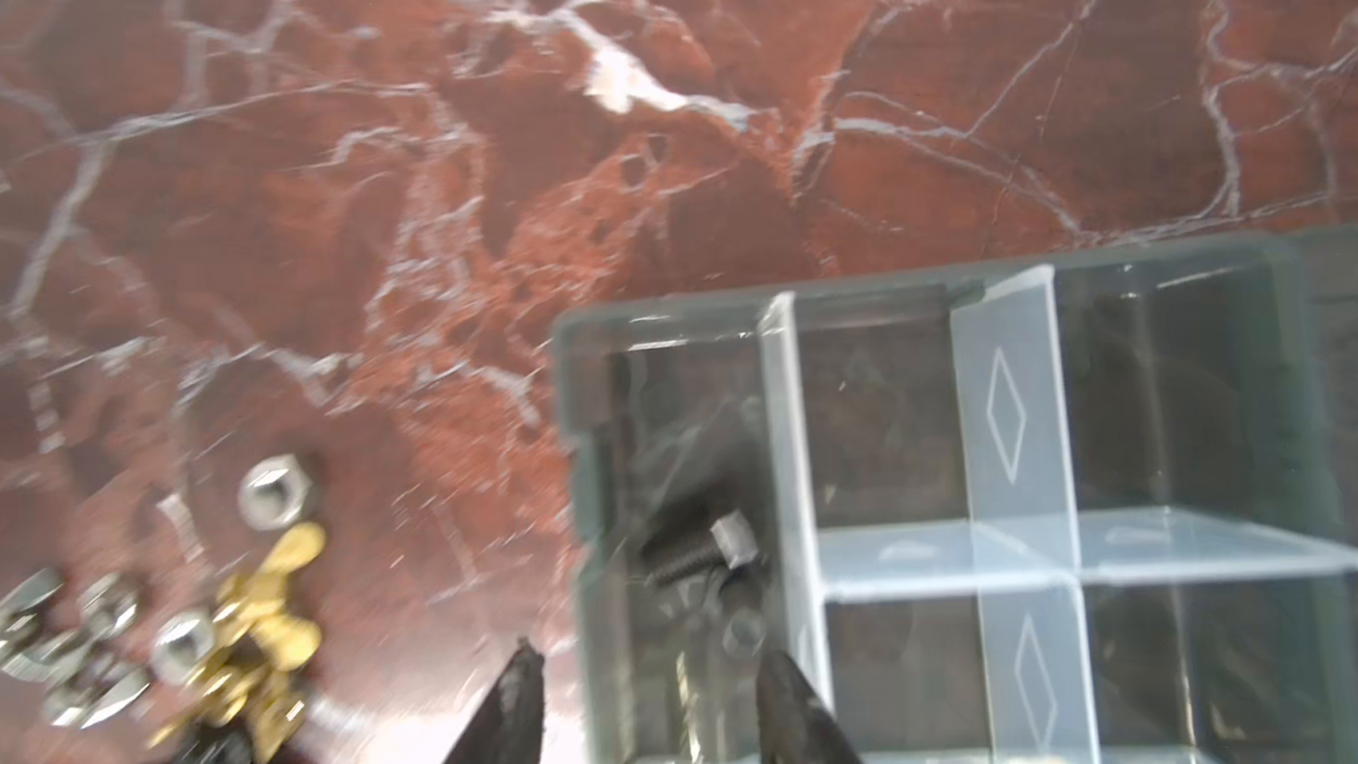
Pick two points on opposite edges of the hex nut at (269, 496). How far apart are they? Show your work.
Real size: about 3.0 cm
Edge pixels: (240, 513), (309, 475)
Size in the image = sqrt((309 - 240)^2 + (513 - 475)^2) = 79 px
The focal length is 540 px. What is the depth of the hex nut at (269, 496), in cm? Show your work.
Distance from the camera = focal length * real size / size in the image = 540 * 3.0 / 79 = 20.5 cm
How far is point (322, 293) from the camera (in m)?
0.22
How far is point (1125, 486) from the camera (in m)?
0.18
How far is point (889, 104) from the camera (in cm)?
19.9
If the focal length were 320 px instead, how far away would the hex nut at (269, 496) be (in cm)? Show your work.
Distance from the camera = focal length * real size / size in the image = 320 * 3.0 / 79 = 12.2 cm
